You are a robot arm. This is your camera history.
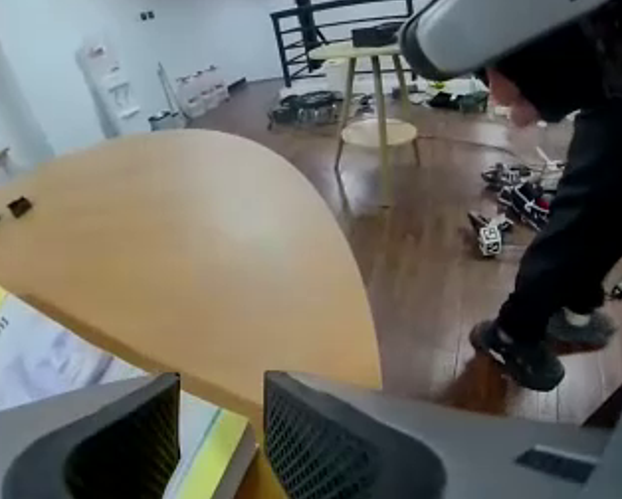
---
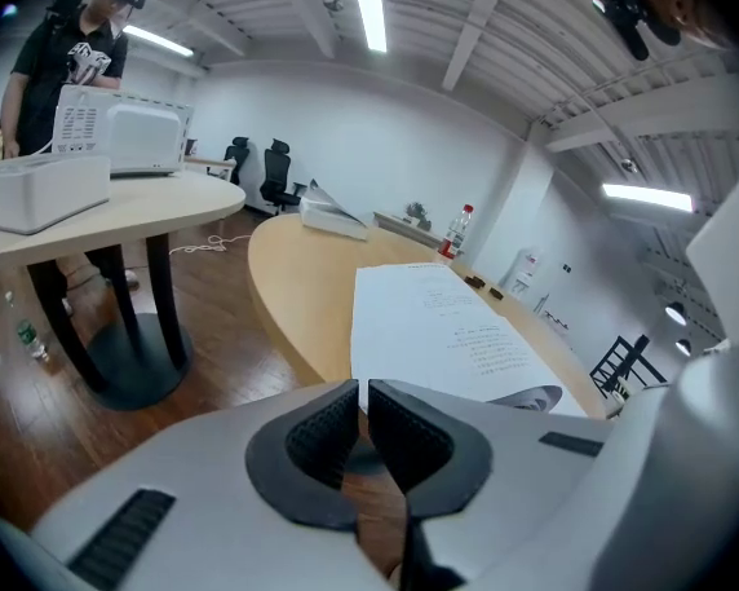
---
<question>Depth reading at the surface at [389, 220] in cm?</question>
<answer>177.3 centimetres</answer>
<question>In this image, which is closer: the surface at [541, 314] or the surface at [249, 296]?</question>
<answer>the surface at [249, 296]</answer>
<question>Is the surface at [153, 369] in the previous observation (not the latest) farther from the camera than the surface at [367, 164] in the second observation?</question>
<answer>no</answer>
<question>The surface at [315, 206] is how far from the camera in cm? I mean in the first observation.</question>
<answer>24.7 centimetres</answer>
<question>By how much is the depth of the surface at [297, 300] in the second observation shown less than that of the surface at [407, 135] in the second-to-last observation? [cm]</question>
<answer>125.7 centimetres</answer>
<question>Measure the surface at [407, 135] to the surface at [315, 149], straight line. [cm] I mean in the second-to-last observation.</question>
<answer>76.5 centimetres</answer>
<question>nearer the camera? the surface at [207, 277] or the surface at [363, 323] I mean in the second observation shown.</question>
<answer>the surface at [363, 323]</answer>
